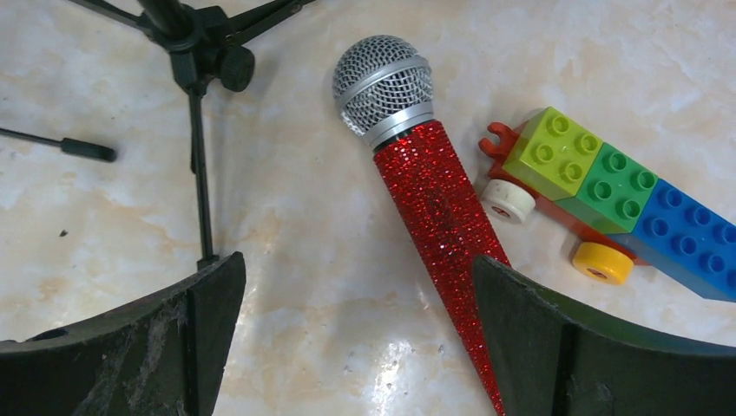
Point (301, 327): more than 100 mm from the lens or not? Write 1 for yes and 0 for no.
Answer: 1
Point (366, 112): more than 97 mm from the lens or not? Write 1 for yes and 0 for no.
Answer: 1
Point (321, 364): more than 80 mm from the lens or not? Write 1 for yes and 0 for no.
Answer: 1
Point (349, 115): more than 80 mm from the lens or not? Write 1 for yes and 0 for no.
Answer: 1
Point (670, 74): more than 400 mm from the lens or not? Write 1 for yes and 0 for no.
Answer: 0
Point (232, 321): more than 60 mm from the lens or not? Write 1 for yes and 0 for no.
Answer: 1
